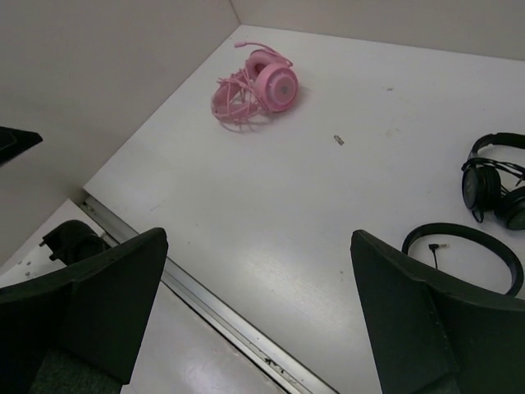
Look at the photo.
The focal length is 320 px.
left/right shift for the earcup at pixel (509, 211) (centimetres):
33.4 to the right
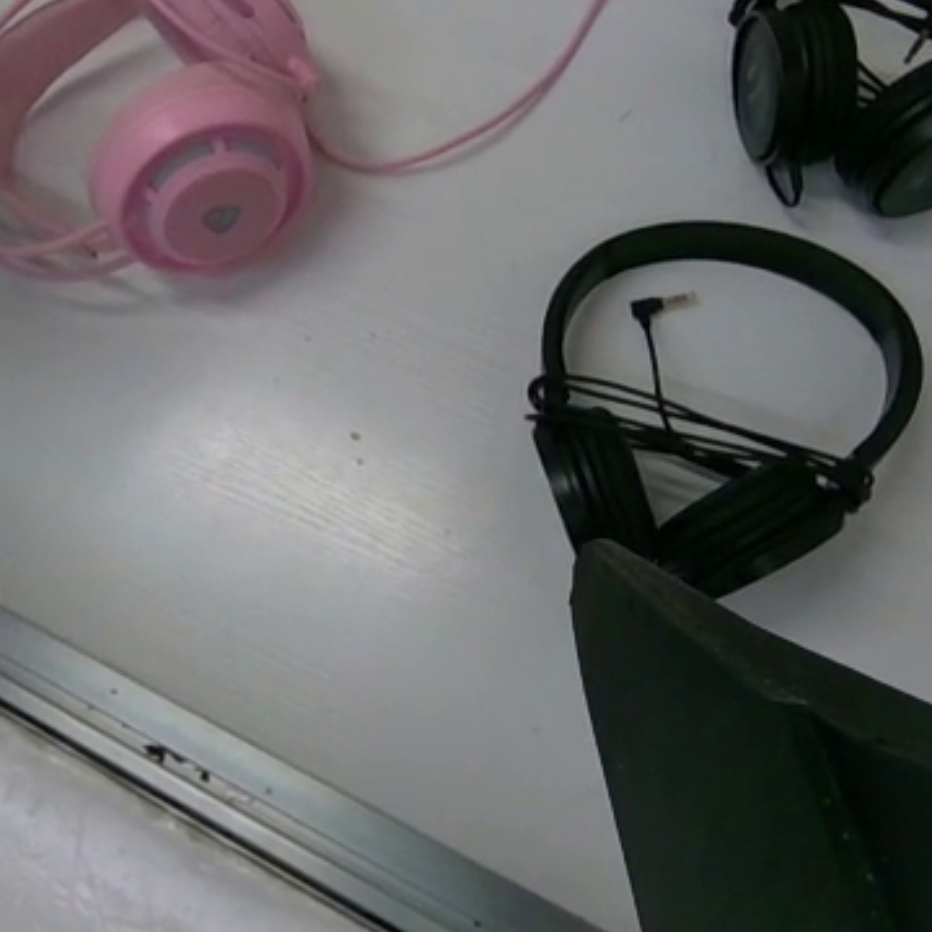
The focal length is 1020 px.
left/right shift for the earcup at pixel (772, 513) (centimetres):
17.2 to the right
